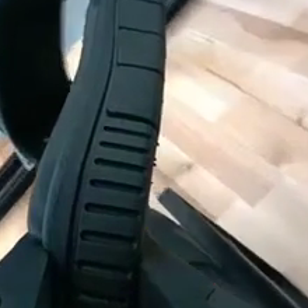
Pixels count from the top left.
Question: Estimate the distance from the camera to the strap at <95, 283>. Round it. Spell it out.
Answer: Nine centimetres

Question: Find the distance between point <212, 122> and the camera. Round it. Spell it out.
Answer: Fifty-four centimetres

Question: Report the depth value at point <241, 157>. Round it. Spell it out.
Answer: Fifty centimetres

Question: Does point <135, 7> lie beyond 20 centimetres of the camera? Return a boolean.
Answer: False

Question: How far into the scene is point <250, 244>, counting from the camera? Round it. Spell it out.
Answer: Forty-four centimetres

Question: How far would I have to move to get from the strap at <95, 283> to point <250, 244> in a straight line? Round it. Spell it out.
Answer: Thirty-seven centimetres

